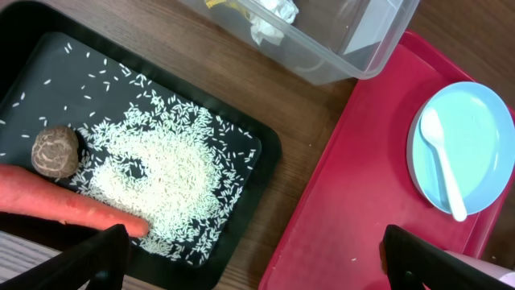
Where should a robot be, right or left of the carrot, to pull it away from the side edge of the picture it's nearest? Format: JSON

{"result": "right"}

Seen from the wrist camera, if a straight sideways move brings the gripper against the carrot, which side of the carrot, right or left, stays untouched? Format: JSON

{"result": "left"}

